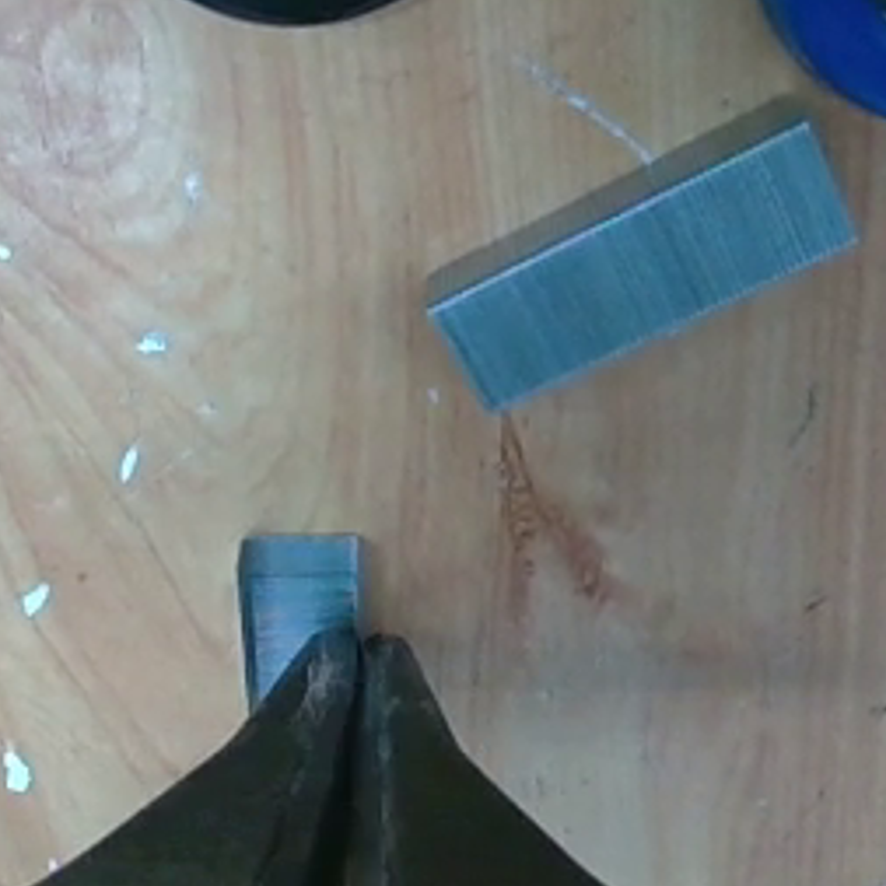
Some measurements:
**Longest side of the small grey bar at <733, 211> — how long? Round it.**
Approximately 4 centimeters

